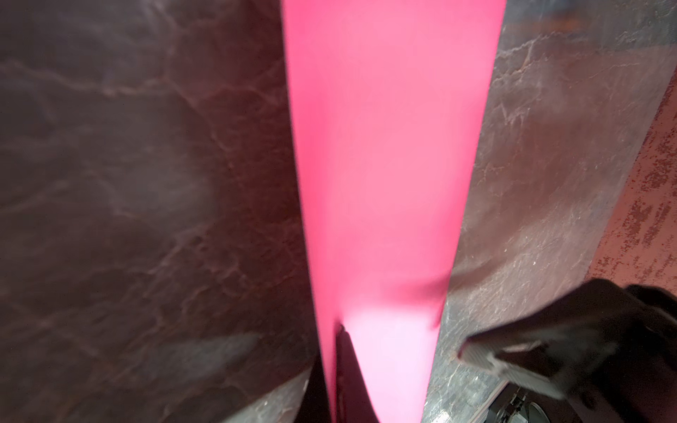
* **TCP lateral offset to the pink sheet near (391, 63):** 0.017 meters right.
